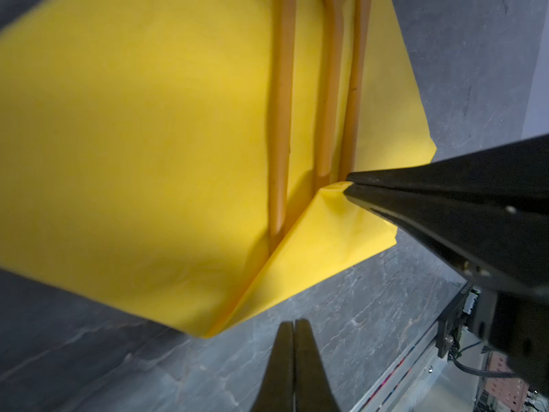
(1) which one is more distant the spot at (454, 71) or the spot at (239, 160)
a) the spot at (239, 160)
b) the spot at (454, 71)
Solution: b) the spot at (454, 71)
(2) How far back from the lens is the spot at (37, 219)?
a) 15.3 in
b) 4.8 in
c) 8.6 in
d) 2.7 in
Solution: d) 2.7 in
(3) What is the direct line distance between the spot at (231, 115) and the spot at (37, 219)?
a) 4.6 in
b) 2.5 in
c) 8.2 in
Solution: b) 2.5 in
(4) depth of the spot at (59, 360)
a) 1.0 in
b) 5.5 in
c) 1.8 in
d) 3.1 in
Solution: d) 3.1 in
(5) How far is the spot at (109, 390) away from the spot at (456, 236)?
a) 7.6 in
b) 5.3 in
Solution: b) 5.3 in
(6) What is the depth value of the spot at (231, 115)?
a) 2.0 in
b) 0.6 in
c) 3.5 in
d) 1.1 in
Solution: c) 3.5 in
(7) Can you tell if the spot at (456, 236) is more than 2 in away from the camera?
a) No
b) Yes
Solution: b) Yes
